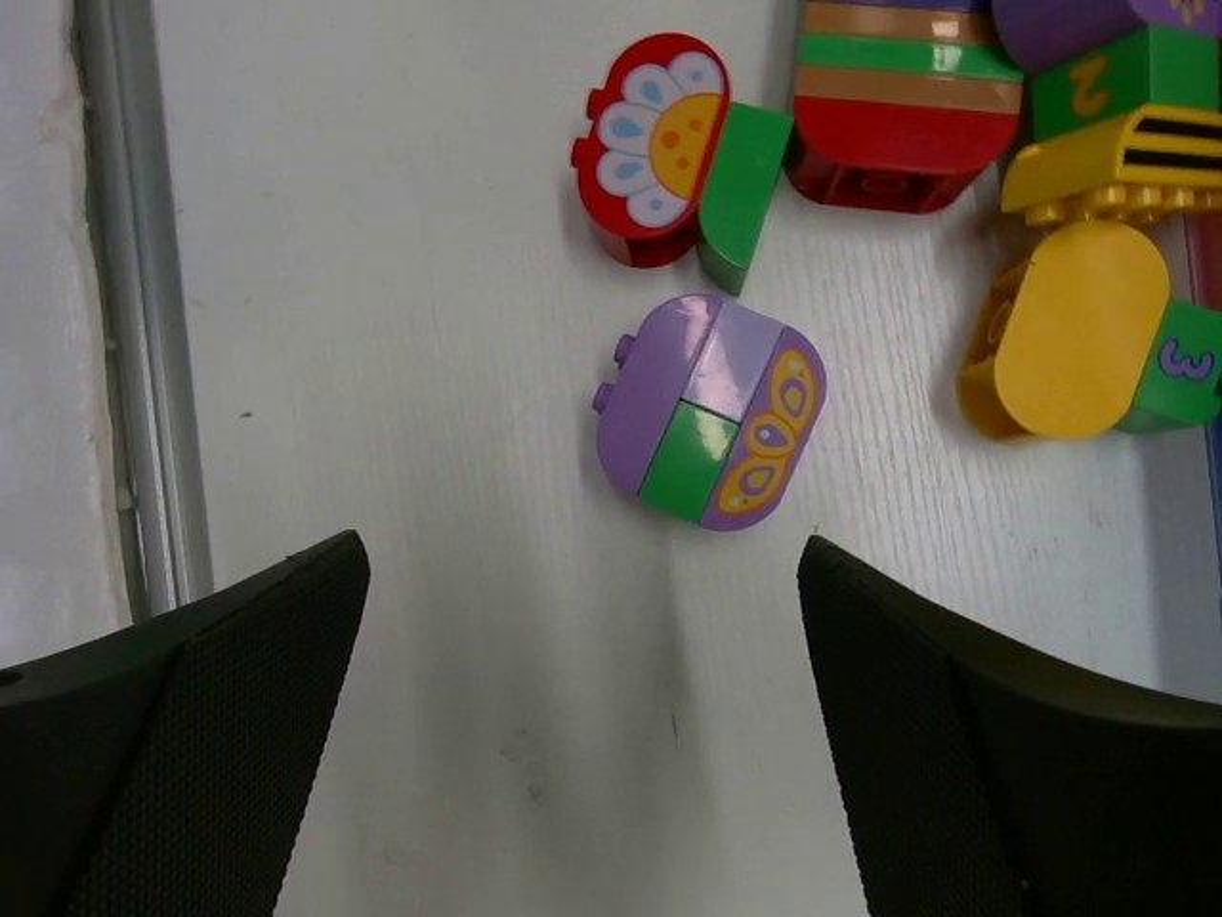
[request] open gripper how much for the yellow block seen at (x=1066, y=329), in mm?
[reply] 49 millimetres
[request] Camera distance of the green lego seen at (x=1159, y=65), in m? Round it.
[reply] 0.19 metres
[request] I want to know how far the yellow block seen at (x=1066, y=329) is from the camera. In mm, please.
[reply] 208 millimetres
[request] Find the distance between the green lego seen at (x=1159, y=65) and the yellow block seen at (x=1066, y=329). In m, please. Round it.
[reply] 0.07 metres
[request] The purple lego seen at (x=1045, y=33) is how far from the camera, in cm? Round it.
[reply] 20 centimetres
